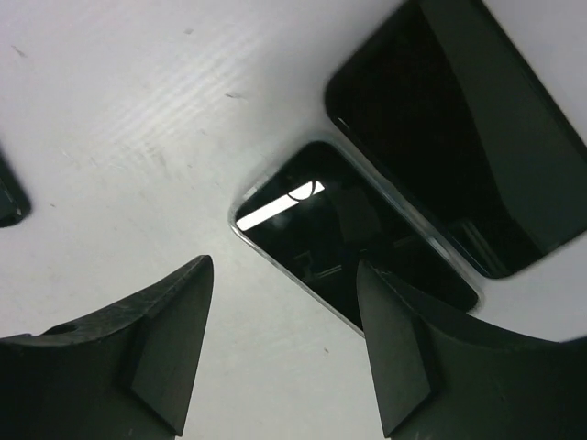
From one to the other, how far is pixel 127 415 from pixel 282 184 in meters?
0.127

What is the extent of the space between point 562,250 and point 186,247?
0.219 m

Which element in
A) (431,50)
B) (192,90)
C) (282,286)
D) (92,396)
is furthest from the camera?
(282,286)

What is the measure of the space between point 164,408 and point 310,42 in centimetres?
15.1

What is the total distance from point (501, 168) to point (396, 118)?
0.189 feet

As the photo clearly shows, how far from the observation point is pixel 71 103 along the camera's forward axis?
178 millimetres

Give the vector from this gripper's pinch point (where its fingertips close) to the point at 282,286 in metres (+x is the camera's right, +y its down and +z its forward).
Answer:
(-0.003, 0.024, 0.077)

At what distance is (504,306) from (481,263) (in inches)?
1.94

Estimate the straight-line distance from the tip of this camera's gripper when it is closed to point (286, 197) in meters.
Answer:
0.047

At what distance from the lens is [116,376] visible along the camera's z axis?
0.067 meters

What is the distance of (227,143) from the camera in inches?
7.26

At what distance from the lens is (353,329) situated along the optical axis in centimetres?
23.8

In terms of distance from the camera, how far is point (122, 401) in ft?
0.230

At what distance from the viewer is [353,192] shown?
0.602 feet

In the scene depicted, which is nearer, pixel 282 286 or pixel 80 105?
pixel 80 105

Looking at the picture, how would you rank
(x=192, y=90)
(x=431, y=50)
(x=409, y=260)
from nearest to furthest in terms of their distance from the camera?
1. (x=431, y=50)
2. (x=192, y=90)
3. (x=409, y=260)

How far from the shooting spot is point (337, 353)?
0.252m

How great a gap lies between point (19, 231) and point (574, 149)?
0.303 meters

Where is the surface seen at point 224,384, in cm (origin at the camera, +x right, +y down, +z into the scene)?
(-5.1, 12.6, 27.3)

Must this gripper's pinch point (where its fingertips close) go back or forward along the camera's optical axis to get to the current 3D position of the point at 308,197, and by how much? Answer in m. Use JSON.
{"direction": "forward", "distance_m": 0.036}

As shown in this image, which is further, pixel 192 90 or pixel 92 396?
pixel 192 90

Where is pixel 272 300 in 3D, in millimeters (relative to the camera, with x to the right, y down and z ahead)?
(-12, 52, 232)

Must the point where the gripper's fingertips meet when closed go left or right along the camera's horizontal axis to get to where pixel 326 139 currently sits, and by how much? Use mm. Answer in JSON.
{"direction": "right", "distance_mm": 20}

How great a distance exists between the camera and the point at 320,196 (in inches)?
7.29

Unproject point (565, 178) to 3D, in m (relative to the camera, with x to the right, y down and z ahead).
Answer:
(0.133, -0.020, 0.173)

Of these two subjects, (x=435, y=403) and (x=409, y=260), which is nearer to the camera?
(x=435, y=403)

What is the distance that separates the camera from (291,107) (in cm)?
17.5
